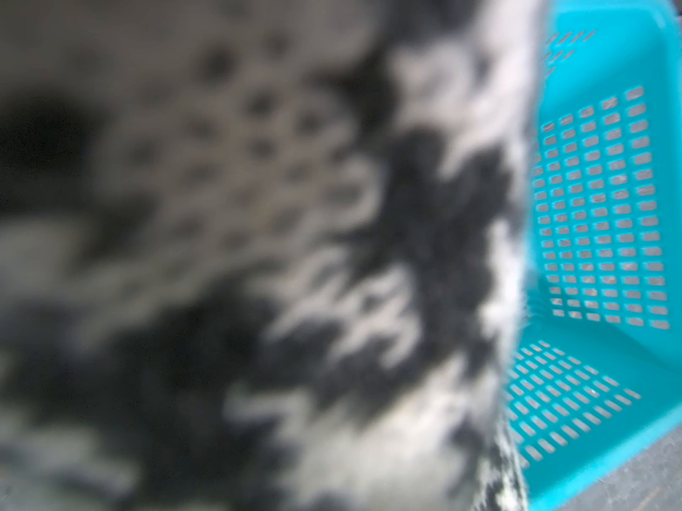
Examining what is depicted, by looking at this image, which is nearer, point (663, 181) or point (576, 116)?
point (663, 181)

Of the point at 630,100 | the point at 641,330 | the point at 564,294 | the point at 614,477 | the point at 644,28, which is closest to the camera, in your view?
the point at 644,28

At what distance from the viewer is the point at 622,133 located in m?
0.212

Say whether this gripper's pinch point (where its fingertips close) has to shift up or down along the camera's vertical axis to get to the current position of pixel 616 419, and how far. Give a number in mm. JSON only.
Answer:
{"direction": "down", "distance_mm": 60}

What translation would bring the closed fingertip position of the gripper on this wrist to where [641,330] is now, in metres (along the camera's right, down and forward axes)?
(0.245, 0.007, 0.132)

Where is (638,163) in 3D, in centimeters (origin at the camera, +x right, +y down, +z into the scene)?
(22.5, -6.5, 20.8)

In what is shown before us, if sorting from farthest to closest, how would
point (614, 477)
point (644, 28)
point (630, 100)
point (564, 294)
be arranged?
1. point (614, 477)
2. point (564, 294)
3. point (630, 100)
4. point (644, 28)

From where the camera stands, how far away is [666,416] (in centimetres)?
19.2

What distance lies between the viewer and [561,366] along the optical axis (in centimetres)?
24.4

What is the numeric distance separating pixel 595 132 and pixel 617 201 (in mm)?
56

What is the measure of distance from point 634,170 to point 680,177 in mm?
25

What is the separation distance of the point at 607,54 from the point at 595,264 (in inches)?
6.11

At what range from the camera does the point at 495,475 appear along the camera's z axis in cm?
6.2

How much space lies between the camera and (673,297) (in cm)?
20.5

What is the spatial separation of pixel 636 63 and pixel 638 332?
195mm

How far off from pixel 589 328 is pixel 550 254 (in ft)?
0.235

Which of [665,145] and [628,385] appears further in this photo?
[628,385]

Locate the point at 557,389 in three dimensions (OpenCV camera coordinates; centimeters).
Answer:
(17.8, 10.3, 22.8)

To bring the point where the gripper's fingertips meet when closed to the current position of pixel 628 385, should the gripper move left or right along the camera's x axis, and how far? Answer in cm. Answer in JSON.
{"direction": "right", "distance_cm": 22.2}

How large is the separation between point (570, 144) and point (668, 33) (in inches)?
3.16

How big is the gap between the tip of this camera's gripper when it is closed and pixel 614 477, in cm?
44.3

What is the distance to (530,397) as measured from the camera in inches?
8.99

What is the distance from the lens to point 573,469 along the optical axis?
17.9 centimetres

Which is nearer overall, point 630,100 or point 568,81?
point 630,100

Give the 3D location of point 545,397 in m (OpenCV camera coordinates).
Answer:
(0.167, 0.108, 0.226)

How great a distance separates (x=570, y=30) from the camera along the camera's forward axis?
0.184 metres

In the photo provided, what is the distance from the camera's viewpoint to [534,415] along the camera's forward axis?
0.707 feet
